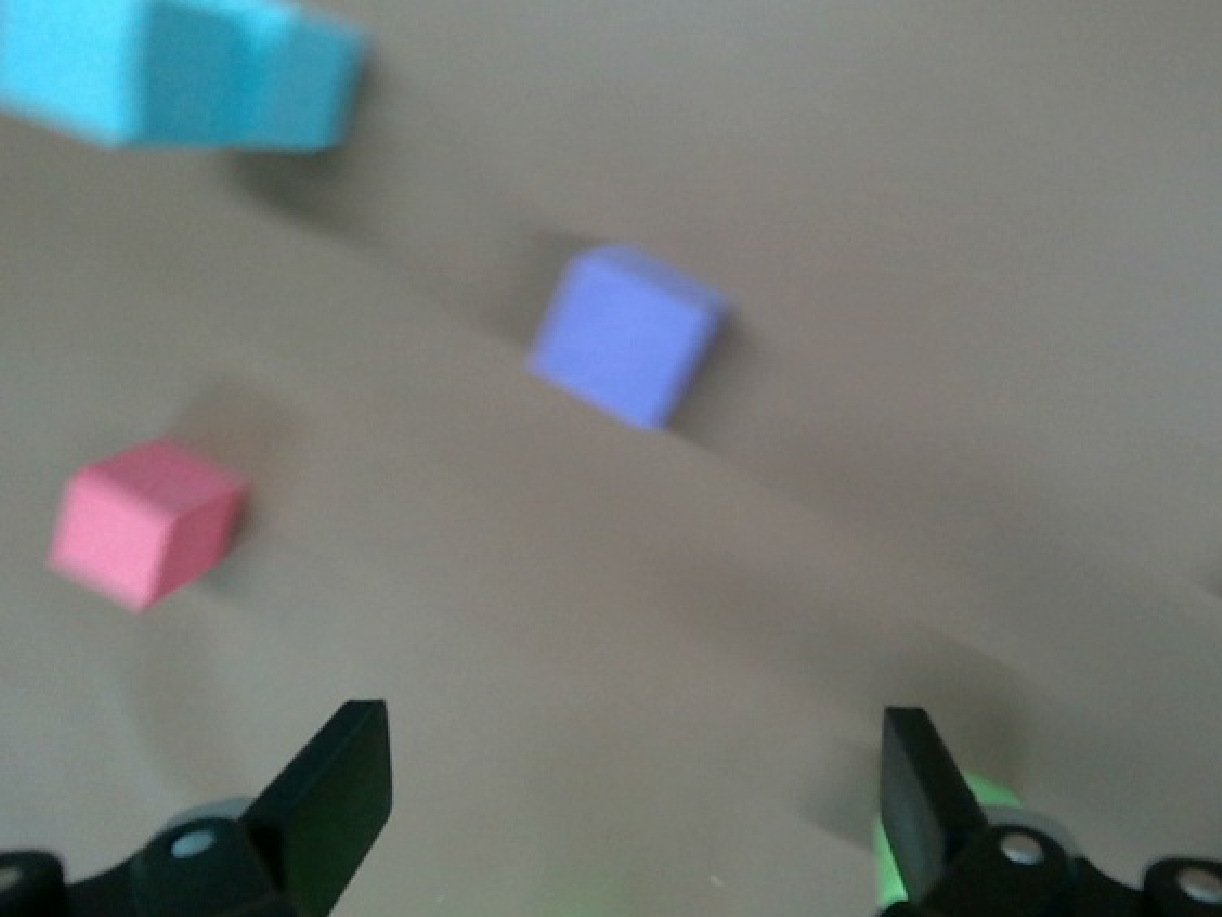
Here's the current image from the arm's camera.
The breadth of the pink cube seen at x=146, y=519 is about 8.9 centimeters.
The pink cube seen at x=146, y=519 appears at a camera distance of 43.7 centimeters.
